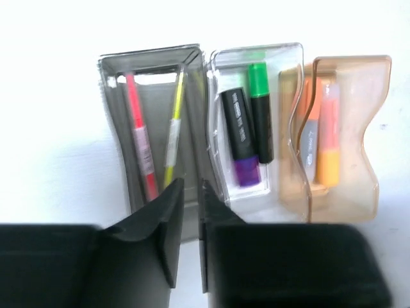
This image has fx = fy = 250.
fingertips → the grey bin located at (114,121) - 0.13 metres
